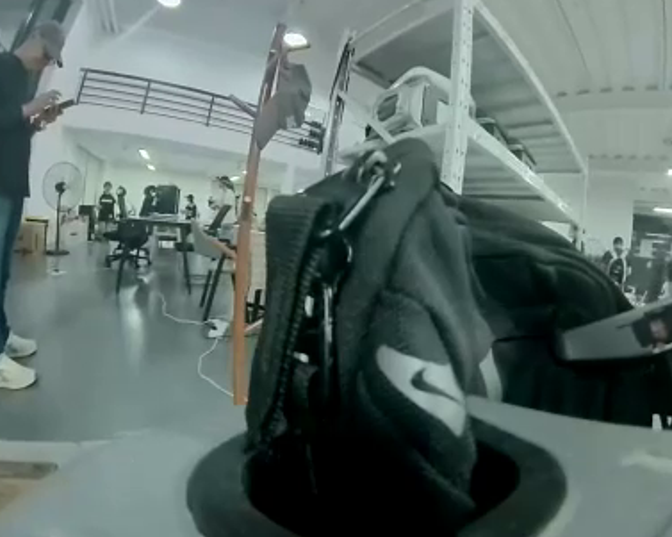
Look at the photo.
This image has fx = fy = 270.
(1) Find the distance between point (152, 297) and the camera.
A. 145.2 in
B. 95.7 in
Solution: B.
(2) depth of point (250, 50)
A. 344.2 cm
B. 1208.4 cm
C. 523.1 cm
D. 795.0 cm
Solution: C.
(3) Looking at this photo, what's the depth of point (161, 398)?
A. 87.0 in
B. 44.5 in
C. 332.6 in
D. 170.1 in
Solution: B.
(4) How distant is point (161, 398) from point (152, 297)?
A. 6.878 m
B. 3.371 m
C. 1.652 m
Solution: C.
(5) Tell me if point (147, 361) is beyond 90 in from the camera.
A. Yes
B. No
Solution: B.
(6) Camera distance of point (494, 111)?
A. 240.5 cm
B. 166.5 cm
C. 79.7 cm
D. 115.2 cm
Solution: D.
